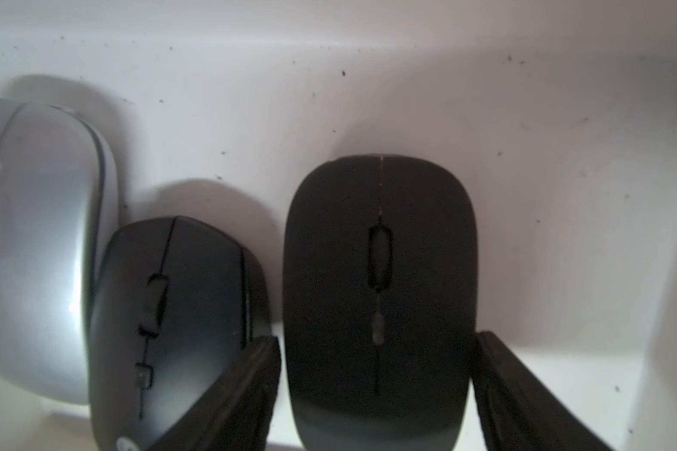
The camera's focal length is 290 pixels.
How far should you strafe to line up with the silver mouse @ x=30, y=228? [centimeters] left by 11 centimeters
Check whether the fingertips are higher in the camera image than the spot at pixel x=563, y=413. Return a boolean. true
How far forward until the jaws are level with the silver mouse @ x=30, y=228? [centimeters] about 1 centimeter
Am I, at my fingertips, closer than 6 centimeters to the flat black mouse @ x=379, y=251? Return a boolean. true
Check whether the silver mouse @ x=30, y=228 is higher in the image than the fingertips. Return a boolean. true
